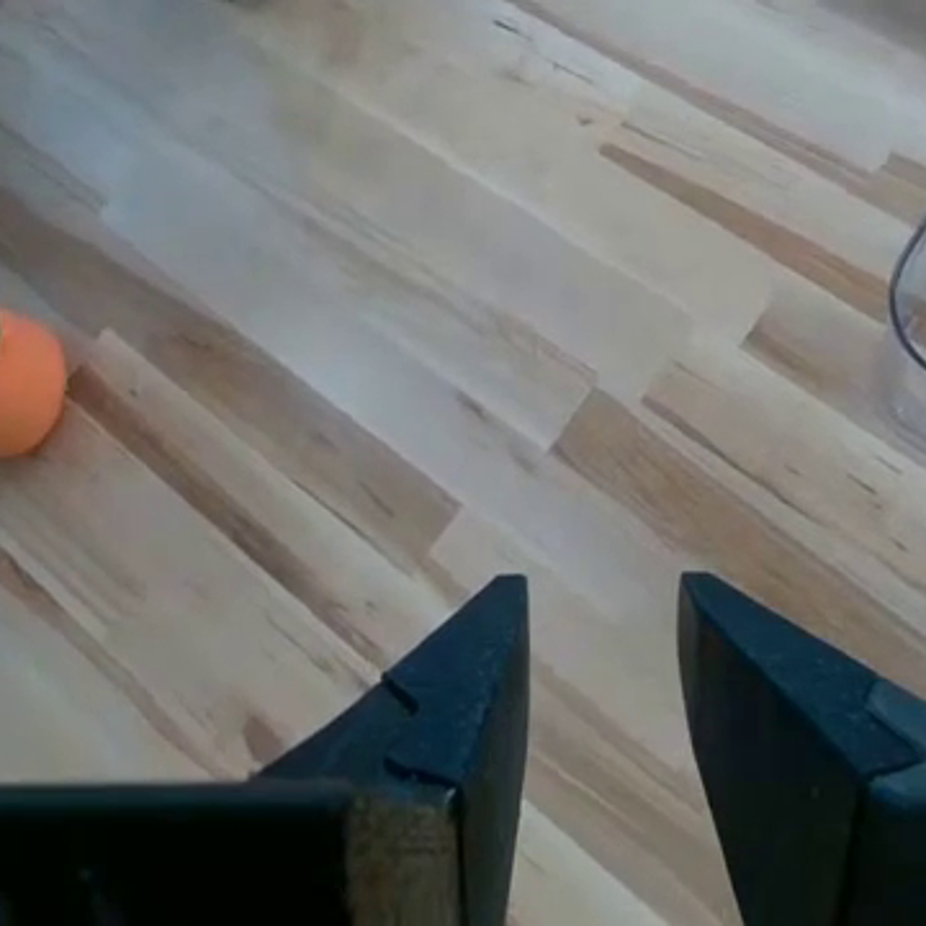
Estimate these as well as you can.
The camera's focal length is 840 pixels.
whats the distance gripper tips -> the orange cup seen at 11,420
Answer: Around 43.0 cm.
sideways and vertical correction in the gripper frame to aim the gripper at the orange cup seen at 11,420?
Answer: Left: 28.3 cm and down: 7.4 cm.
